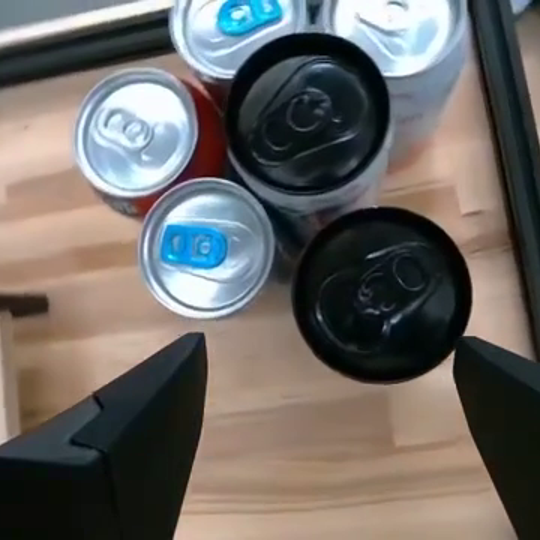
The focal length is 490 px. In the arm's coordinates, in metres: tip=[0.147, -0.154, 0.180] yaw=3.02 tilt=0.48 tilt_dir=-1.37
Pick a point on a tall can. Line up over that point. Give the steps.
Tall can: at (410, 32)
Going straight down, the gripper lands at: (354, 343)
Offset right in the image: about 0.022 m
Offset up in the image: about 0.121 m
Image right, in the arm's axes = (cos(yaw), sin(yaw)) = (cos(3.02), sin(3.02)) = (-0.993, 0.121)
Image up, in the arm's axes = (-sin(yaw), cos(yaw)) = (-0.121, -0.993)
Move = offset right * image right + offset up * image up = 0.022 * (-0.993, 0.121) + 0.121 * (-0.121, -0.993) = (-0.036, -0.117) m
Target = tip + move = (0.147, -0.154) + (-0.036, -0.117) = (0.111, -0.271) m
Length of the move = sqrt((-0.036)^2 + (-0.117)^2) = 0.122 m
Lined up before moving (within 0.02 m)? 0.122 >= 0.02, so no
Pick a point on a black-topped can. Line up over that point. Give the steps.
Black-topped can: at (383, 278)
Going straight down, the gripper lands at: (354, 343)
Offset right in the image: about 0.010 m
Offset up in the image: about 0.020 m
Image right, in the arm's axes = (cos(yaw), sin(yaw)) = (cos(3.02), sin(3.02)) = (-0.993, 0.121)
Image up, in the arm's axes = (-sin(yaw), cos(yaw)) = (-0.121, -0.993)
Move = offset right * image right + offset up * image up = 0.010 * (-0.993, 0.121) + 0.020 * (-0.121, -0.993) = (-0.012, -0.019) m
Target = tip + move = (0.147, -0.154) + (-0.012, -0.019) = (0.135, -0.173) m
Length of the move = sqrt((-0.012)^2 + (-0.019)^2) = 0.022 m
Lined up before moving (within 0.02 m)? 0.022 >= 0.02, so no
